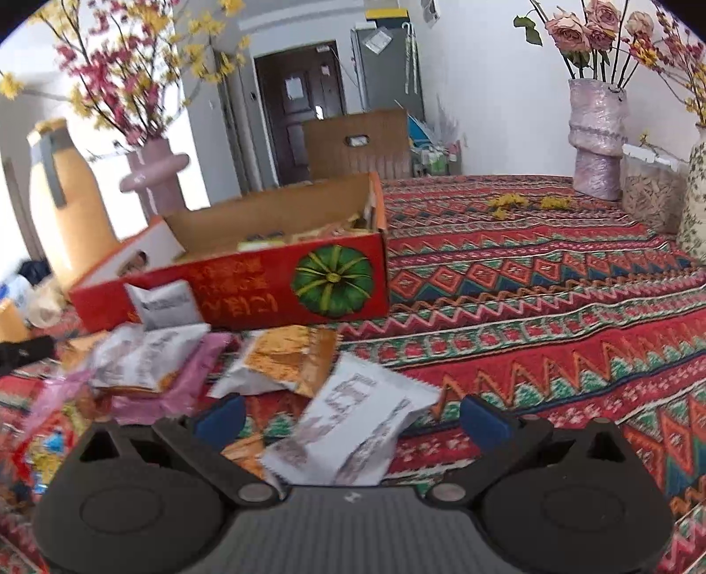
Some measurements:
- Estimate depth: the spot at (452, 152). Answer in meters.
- approx. 1.783 meters
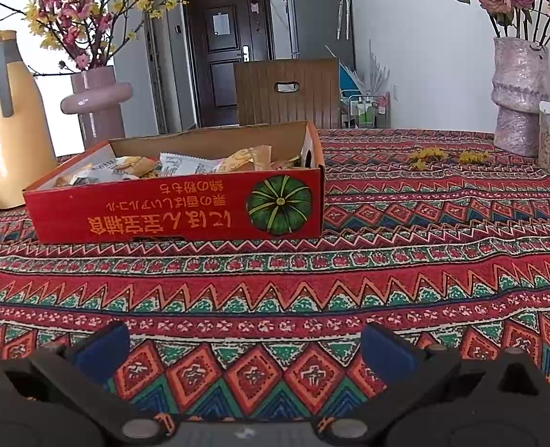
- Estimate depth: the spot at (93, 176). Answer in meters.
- approx. 0.321 meters
